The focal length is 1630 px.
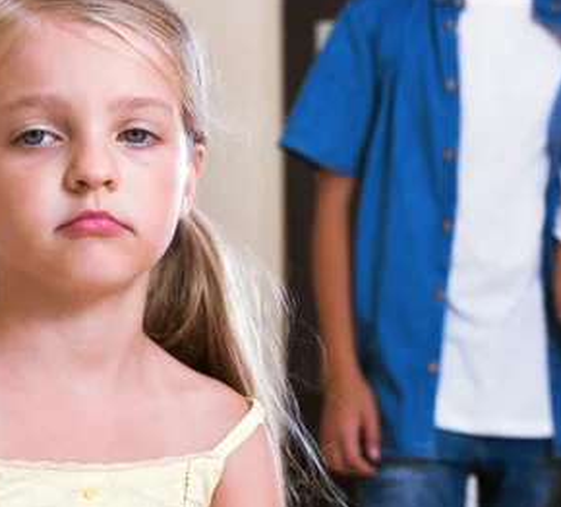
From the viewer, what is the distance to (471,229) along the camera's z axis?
2199 millimetres

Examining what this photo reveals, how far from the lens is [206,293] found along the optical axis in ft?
3.59

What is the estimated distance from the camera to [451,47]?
7.33 feet

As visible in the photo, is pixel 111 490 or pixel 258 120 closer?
pixel 111 490

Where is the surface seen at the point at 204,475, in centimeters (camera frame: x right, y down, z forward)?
(-4, 13, 95)

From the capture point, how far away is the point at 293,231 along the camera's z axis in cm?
436

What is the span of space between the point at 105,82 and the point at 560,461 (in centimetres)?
140

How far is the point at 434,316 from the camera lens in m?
2.19

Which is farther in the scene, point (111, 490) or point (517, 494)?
point (517, 494)

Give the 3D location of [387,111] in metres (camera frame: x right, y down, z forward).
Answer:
(0.15, -0.20, 2.27)

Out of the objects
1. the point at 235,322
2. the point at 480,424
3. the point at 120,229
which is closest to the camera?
the point at 120,229

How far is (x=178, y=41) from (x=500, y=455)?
1308mm

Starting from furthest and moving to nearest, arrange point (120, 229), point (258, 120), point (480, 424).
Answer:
point (258, 120), point (480, 424), point (120, 229)

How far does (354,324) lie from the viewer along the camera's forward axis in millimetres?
2287

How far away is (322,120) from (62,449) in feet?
4.57

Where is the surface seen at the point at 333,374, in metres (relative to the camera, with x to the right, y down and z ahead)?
(0.07, 0.17, 2.25)

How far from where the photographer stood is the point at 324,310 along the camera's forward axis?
2280 millimetres

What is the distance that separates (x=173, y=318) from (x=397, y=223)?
3.76ft

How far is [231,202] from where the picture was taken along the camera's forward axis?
4372 mm

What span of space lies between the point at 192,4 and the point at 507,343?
2498 millimetres

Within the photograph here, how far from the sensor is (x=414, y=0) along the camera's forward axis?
2.30 m

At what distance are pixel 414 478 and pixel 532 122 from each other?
1.66 ft

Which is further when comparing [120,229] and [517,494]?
[517,494]
